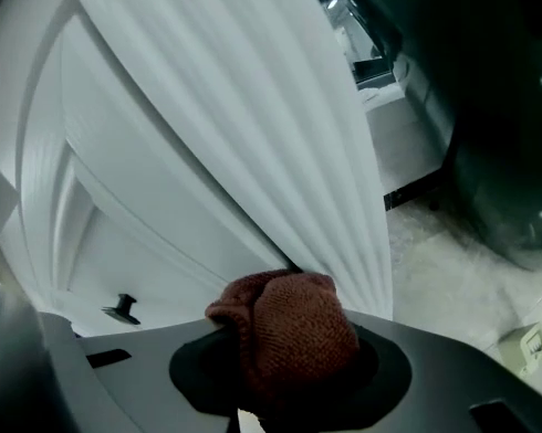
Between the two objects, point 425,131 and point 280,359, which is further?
point 425,131

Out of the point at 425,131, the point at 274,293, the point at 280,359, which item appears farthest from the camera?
the point at 425,131

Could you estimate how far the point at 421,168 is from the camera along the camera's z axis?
20.04 inches

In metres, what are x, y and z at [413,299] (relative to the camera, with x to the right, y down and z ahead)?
(0.477, 0.282, 0.410)

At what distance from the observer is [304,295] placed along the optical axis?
0.076 meters

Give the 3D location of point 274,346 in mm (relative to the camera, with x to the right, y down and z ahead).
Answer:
(1, 59, 63)

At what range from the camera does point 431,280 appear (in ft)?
1.319

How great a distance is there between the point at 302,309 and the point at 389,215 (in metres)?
0.747

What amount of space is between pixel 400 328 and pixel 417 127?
2.252 feet

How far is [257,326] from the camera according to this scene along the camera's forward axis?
0.074 meters

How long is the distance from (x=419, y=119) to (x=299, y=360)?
0.730 meters

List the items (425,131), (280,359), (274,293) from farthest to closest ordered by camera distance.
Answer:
(425,131) > (274,293) > (280,359)

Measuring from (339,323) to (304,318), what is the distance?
0.053ft

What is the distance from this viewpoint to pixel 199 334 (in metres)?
0.069

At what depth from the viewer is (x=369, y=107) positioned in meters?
0.429

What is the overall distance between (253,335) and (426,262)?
0.688 m

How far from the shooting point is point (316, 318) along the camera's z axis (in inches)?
2.65

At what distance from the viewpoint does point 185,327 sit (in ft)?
0.247

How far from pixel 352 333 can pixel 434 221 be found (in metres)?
0.759

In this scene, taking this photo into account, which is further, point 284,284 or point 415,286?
point 415,286

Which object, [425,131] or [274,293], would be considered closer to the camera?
[274,293]

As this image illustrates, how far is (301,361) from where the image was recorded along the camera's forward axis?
5.7cm

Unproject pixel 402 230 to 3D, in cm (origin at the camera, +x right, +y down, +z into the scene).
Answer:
(53.1, 5.2, 56.1)
